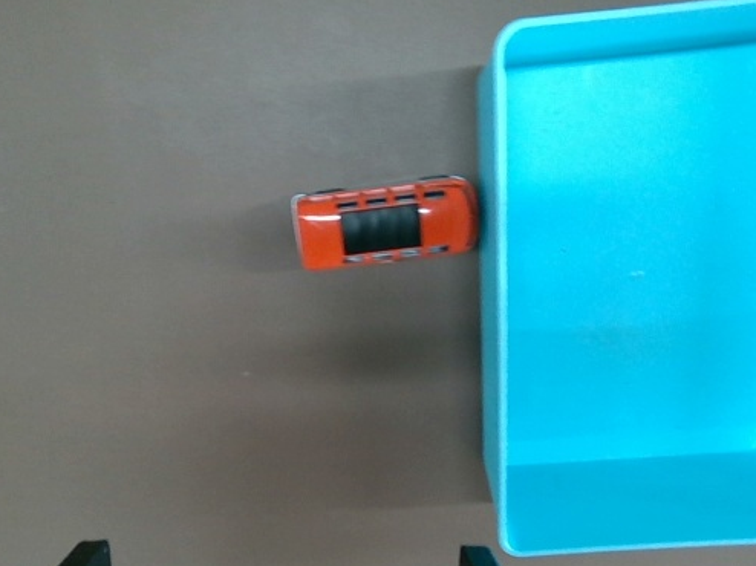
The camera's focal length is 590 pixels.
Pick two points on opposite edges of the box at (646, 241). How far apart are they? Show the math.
True size: about 31.5 cm
Endpoints: (646, 8), (646, 548)
Size in pixels = 548 - 8 = 540 px
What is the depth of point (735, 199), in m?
0.408
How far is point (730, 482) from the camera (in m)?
0.431
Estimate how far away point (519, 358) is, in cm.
45.2
